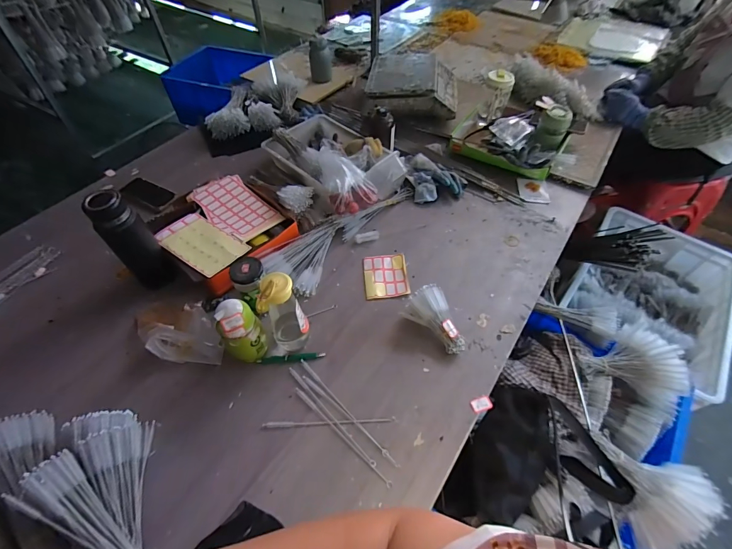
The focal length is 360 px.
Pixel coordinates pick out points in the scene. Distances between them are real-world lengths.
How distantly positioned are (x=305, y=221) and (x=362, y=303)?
27.6 centimetres

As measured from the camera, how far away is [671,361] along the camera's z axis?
75.7 centimetres

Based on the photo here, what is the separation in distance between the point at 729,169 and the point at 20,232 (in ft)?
7.17

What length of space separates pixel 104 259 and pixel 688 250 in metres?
1.74

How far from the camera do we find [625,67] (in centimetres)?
141.3

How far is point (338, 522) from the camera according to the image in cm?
29.5

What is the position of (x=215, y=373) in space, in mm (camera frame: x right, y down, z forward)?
(-297, 195, 716)

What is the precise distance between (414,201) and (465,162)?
235mm

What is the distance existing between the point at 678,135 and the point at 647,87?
11.06 inches

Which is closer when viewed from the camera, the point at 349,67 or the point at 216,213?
the point at 216,213

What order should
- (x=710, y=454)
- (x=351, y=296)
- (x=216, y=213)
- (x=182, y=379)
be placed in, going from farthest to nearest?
(x=710, y=454) → (x=216, y=213) → (x=351, y=296) → (x=182, y=379)

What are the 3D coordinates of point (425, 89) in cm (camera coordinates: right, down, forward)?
(17.9, -55.9, 109.6)

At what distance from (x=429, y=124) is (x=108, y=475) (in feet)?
3.90

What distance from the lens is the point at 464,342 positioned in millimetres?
717

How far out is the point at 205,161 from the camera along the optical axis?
3.655 ft

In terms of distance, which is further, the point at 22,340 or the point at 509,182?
the point at 509,182

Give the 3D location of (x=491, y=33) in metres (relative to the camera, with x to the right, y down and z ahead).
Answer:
(0.582, -1.119, 1.682)

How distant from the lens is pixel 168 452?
2.041 ft

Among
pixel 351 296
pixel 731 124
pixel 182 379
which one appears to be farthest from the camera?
pixel 731 124

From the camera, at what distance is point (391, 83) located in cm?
115.5

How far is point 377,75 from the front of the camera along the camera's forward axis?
1198mm

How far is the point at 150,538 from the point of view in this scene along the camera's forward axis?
543mm

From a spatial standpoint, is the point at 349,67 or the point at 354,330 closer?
the point at 354,330
